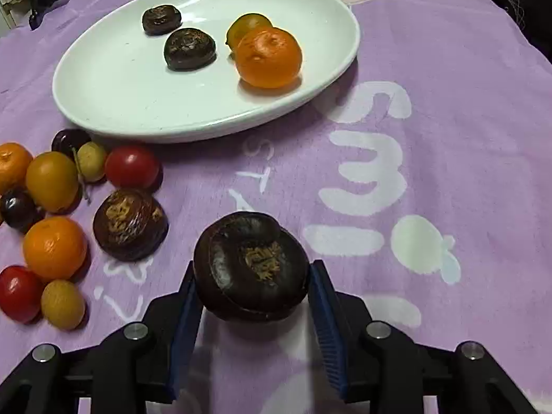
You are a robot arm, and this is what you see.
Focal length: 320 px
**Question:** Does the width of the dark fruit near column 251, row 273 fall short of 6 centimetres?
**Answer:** Yep.

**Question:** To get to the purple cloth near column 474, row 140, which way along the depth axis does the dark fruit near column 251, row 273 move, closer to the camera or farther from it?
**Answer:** Farther.

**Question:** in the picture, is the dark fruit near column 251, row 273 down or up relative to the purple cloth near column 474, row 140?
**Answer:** Down.

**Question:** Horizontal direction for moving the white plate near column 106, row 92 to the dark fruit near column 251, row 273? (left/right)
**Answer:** Right.

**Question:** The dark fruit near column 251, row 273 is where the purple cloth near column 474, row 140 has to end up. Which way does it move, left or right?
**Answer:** Left.

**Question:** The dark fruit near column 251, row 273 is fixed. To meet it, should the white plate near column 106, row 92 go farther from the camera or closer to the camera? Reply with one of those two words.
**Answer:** Closer.

